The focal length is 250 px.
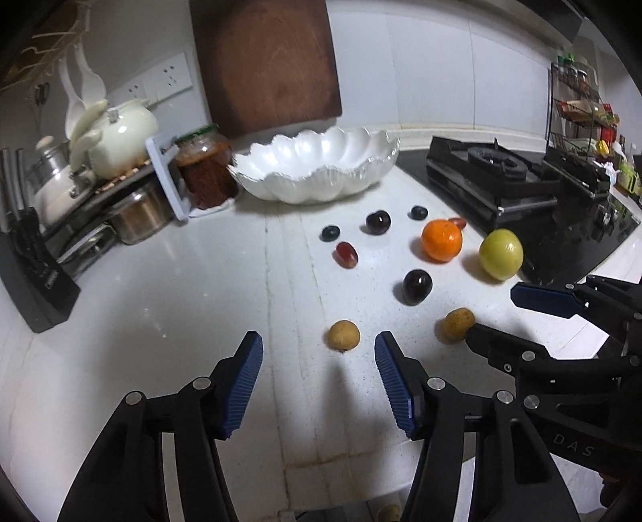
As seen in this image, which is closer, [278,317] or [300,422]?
[300,422]

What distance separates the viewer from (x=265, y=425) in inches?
5.69

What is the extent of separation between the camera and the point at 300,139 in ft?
1.550

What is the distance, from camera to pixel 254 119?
16.49 inches

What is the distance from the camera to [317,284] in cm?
23.5

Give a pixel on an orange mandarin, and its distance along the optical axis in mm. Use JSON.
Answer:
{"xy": [441, 240], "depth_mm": 213}

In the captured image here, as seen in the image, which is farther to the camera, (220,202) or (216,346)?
(220,202)

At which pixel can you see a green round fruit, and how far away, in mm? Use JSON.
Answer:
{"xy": [500, 254], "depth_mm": 178}

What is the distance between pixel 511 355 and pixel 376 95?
57.0 centimetres

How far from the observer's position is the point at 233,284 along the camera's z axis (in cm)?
25.4

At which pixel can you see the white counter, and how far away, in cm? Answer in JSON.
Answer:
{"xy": [200, 305], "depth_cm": 23.8}

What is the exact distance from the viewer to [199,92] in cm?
37.1

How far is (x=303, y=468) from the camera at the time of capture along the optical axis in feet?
0.392

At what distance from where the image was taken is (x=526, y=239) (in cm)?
22.6

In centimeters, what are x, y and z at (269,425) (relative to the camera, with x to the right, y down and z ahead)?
(-3.3, 10.5, 14.4)

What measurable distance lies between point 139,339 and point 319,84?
52.4 cm

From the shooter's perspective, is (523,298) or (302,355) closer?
(523,298)

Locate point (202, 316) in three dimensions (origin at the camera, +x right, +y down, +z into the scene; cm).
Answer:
(-11.7, 4.4, 22.7)

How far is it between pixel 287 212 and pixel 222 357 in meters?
0.227

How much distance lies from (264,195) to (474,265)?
0.277 meters
